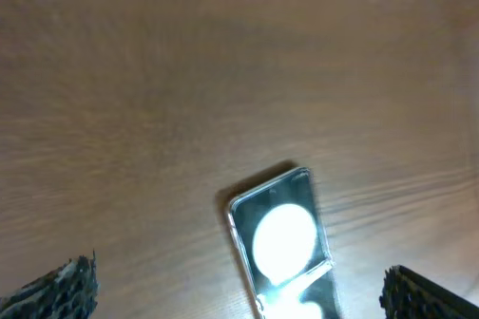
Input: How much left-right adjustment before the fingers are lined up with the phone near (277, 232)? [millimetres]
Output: right: 24
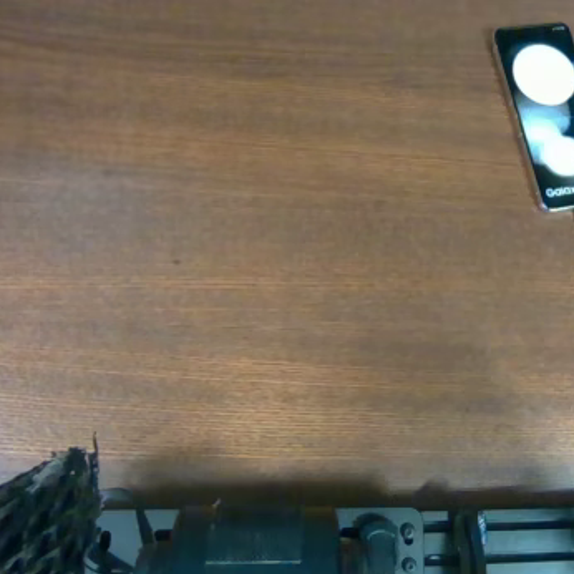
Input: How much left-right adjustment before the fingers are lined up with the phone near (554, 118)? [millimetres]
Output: right: 160
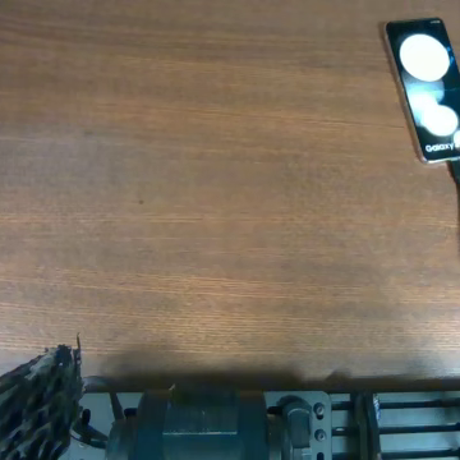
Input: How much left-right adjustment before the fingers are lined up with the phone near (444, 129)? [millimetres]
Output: right: 170
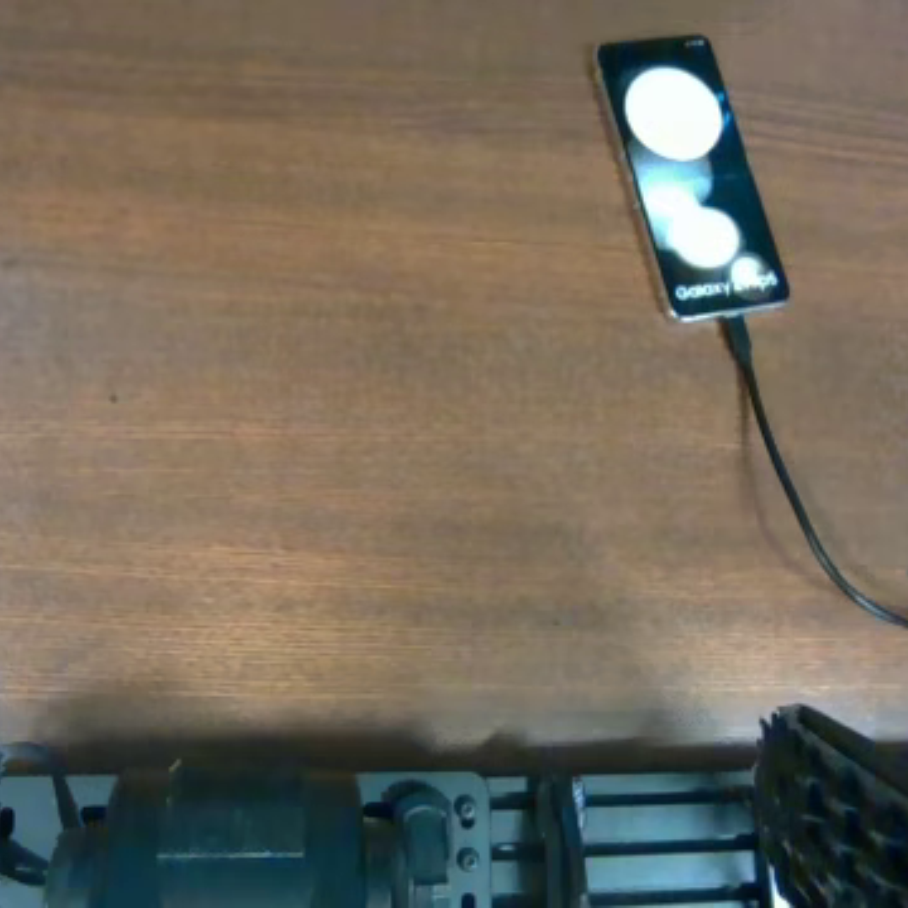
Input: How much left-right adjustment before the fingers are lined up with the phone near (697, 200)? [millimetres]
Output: right: 163
